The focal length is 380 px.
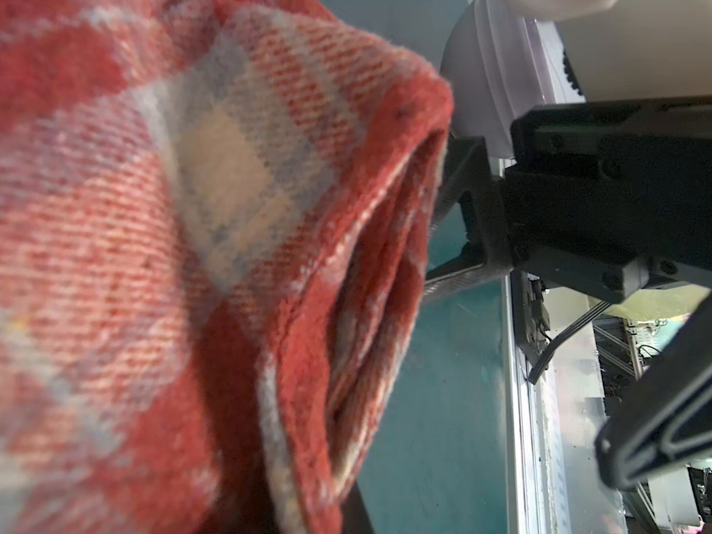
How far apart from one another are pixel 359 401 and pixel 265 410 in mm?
25

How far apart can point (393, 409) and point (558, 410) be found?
322 mm

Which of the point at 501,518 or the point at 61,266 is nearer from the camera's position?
the point at 61,266

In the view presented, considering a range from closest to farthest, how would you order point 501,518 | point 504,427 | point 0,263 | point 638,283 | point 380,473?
point 0,263 → point 380,473 → point 638,283 → point 501,518 → point 504,427

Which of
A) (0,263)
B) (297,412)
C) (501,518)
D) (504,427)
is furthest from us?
(504,427)

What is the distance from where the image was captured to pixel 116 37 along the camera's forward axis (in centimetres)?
6.3

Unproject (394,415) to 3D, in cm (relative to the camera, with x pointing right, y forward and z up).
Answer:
(1.5, 16.0, -5.8)

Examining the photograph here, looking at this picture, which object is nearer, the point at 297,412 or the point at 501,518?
the point at 297,412

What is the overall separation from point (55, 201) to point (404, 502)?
0.154 meters

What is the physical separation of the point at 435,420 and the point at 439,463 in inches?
0.72

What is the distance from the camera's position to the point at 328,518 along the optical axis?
74mm

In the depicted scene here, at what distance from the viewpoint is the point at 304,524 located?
71mm

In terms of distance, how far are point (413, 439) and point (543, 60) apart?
21.2 centimetres

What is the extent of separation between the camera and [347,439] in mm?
88

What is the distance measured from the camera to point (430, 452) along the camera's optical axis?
17.9cm

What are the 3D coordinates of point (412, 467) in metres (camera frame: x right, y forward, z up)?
(0.023, 0.164, -0.080)

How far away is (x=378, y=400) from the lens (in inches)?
3.66

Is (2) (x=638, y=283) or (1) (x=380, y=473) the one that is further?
(2) (x=638, y=283)

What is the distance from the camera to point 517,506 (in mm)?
256

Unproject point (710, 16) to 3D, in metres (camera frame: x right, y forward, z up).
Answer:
(0.088, 0.108, 0.059)

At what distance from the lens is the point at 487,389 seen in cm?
25.8

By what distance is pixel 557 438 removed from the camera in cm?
37.8
